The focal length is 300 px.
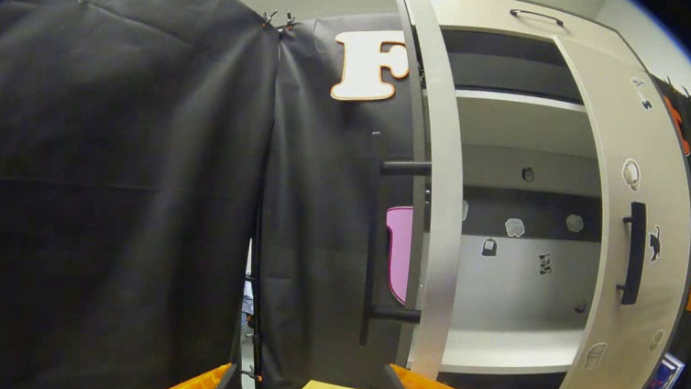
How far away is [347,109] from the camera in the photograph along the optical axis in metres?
0.734

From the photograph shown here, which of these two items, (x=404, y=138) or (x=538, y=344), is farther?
(x=404, y=138)

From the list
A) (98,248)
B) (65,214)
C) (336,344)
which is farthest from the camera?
(336,344)

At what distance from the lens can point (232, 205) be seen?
0.607 meters

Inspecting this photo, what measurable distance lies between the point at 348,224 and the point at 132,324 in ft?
1.729

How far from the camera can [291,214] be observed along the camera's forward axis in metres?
0.715

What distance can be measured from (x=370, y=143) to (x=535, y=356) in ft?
2.004

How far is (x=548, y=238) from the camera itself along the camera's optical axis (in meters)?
0.522

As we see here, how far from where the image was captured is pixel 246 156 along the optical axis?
2.148ft

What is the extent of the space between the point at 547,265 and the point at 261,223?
681 millimetres

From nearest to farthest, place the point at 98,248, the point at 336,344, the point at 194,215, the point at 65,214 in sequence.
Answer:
the point at 65,214
the point at 98,248
the point at 194,215
the point at 336,344

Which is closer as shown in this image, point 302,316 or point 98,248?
point 98,248

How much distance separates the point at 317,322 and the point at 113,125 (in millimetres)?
689

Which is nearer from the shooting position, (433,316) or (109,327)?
(433,316)

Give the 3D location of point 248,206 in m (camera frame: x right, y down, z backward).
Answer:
(-0.225, 0.029, -0.658)

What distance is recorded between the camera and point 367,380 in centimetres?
63.7

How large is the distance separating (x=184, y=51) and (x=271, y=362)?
2.884 feet

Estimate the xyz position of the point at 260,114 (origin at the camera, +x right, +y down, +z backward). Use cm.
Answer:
(-21.0, -24.1, -71.1)

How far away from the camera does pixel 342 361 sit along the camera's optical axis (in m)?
0.664

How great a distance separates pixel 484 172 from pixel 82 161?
0.729m

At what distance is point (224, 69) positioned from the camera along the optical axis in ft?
1.914

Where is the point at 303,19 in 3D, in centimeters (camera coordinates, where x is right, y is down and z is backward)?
(-11.4, -67.9, -82.0)

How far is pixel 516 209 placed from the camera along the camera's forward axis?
1.817 feet
